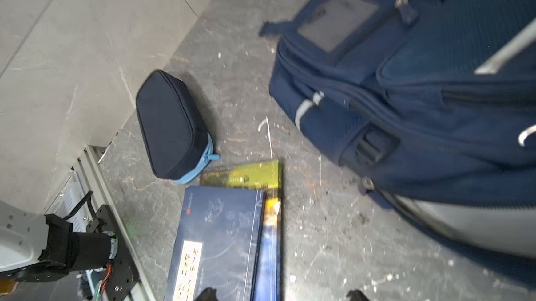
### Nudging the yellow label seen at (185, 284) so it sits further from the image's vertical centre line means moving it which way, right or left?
Left.

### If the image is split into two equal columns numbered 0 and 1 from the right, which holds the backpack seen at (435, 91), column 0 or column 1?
Column 0.

